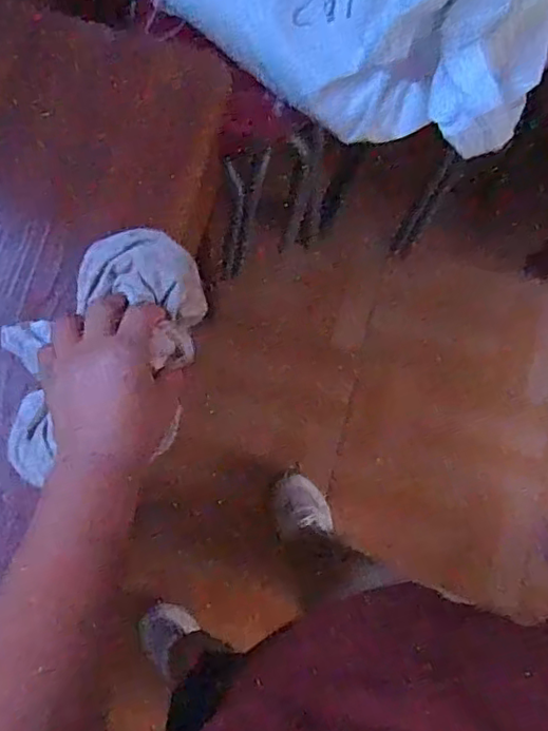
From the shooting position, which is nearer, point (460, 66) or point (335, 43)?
point (460, 66)

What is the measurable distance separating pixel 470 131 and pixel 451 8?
4.54 inches

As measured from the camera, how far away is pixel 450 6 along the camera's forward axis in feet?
1.95

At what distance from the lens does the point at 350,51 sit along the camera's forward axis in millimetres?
706

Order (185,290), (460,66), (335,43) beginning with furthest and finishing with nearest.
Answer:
(335,43)
(460,66)
(185,290)

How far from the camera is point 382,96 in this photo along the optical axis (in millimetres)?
731

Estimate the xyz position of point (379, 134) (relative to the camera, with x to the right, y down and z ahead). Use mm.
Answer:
(124, -274, 754)

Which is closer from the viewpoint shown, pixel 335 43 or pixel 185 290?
pixel 185 290

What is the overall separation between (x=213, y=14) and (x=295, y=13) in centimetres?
10.2

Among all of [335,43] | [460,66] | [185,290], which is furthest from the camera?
[335,43]

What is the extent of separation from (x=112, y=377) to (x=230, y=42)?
1.759 feet

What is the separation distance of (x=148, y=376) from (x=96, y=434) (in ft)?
0.18

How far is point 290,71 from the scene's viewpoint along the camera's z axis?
74.2cm

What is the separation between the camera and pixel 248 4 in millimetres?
738

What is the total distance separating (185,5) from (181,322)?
0.49 metres

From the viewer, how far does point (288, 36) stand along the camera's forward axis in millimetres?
736

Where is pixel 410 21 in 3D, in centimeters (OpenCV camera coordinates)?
(13.0, -33.2, 61.2)

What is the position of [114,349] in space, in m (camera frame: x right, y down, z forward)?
(-0.105, -0.011, 0.413)

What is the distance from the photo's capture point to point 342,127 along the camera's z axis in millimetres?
750

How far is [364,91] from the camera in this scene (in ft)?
2.38

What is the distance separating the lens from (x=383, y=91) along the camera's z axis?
72.6 cm

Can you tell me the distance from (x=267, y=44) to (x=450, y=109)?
243 mm
